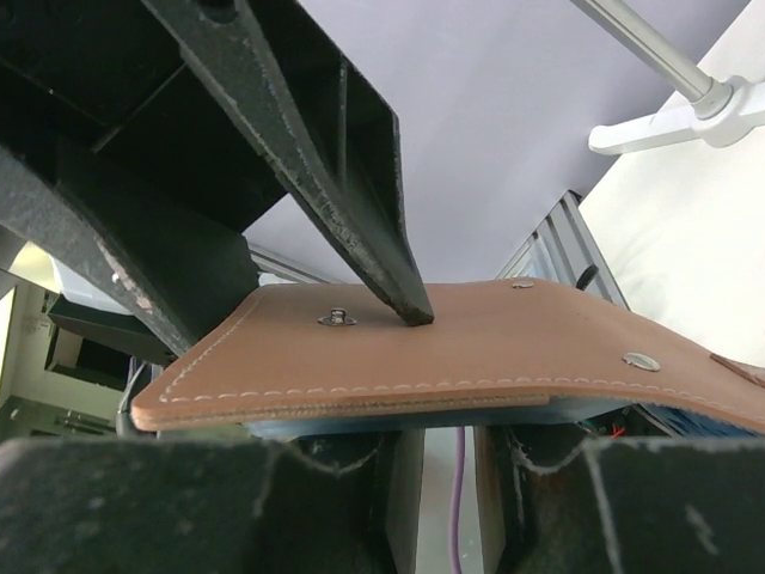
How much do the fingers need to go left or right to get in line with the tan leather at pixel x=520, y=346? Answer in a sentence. That's 14 mm right.
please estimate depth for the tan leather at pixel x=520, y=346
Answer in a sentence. It's about 95 mm away.
